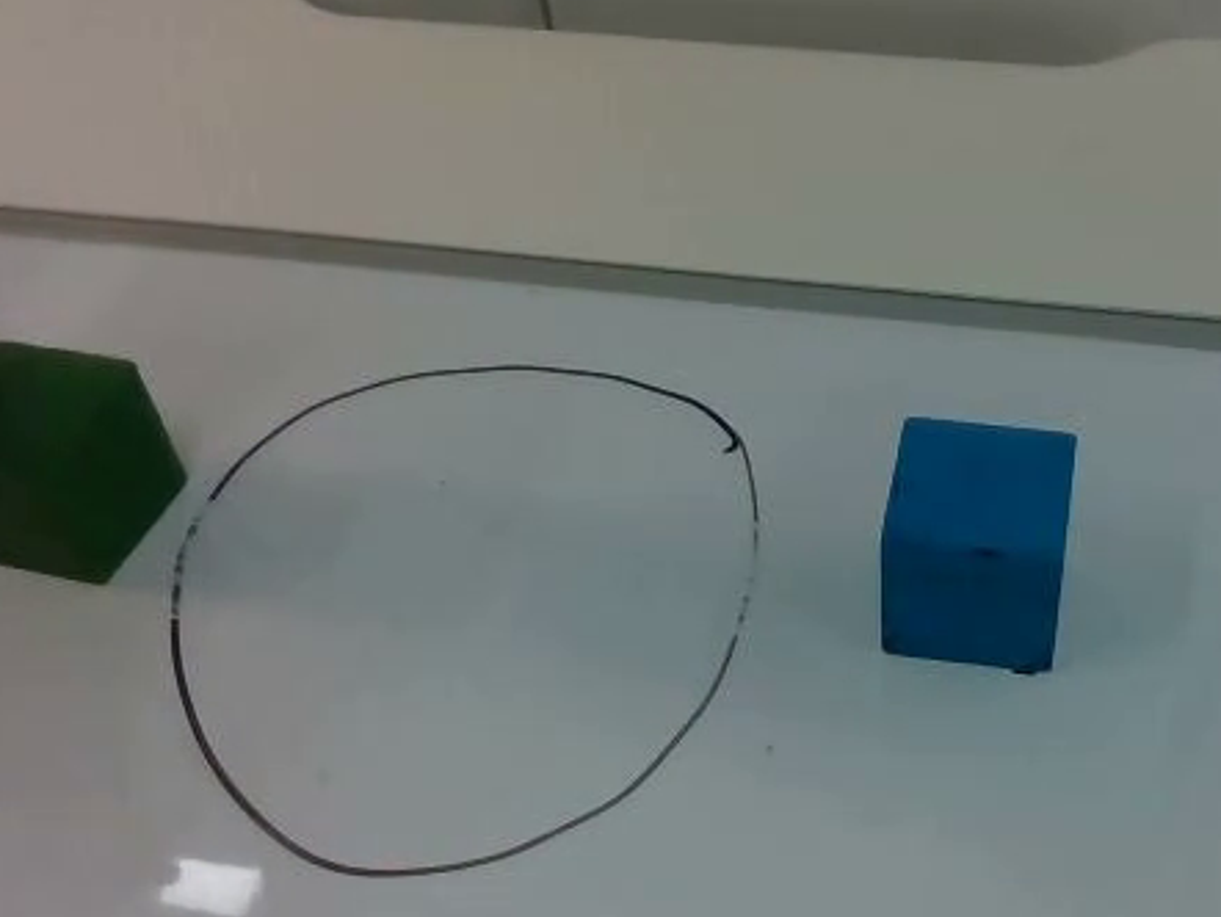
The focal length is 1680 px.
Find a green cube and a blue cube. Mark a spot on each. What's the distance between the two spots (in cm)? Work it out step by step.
Green cube: pixel (81, 468), depth: about 49.6 cm
Blue cube: pixel (984, 490), depth: about 45.0 cm
Gap in the image plane: about 26.1 cm
Depth gap = 49.6 - 45.0 = 4.6 cm
Total distance = sqrt(gap in the image plane^2 + depth gap^2) = sqrt(26.1^2 + 4.6^2) = 26.5 cm
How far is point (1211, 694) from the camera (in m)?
0.466
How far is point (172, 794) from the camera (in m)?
0.462
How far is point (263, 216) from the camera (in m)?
0.648
